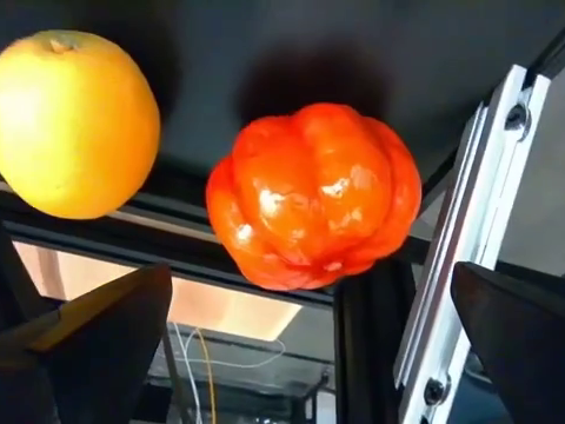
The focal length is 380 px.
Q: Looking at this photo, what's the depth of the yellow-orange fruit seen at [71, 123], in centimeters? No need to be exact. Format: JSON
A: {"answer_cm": 12}
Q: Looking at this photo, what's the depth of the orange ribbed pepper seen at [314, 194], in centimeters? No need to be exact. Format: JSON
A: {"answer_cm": 13}
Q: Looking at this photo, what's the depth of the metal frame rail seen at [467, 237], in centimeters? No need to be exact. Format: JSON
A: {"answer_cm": 14}
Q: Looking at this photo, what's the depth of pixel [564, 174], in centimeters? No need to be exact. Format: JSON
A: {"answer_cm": 19}
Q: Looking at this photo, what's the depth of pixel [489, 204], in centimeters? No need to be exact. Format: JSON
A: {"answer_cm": 14}
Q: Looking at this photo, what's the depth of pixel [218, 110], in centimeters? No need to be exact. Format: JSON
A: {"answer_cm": 18}
